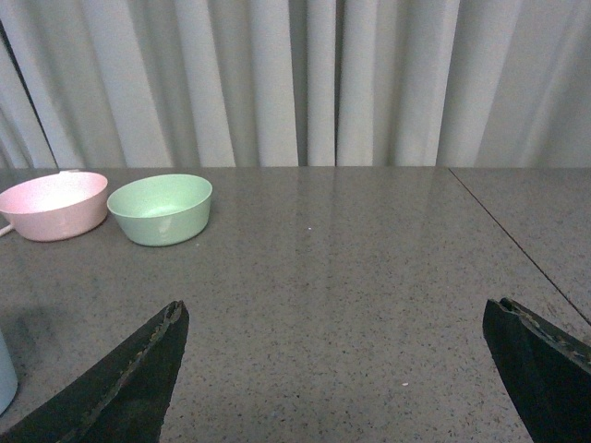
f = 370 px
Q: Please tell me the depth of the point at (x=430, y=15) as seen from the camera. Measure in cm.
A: 52.7 cm from the camera.
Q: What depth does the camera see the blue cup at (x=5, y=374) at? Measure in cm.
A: It's about 25.0 cm away.
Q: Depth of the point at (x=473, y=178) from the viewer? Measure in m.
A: Depth: 0.593 m.
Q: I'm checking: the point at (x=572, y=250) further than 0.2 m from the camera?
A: Yes.
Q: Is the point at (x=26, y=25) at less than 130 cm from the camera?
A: Yes.
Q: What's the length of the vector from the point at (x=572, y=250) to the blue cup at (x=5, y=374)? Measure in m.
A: Close to 0.543 m.
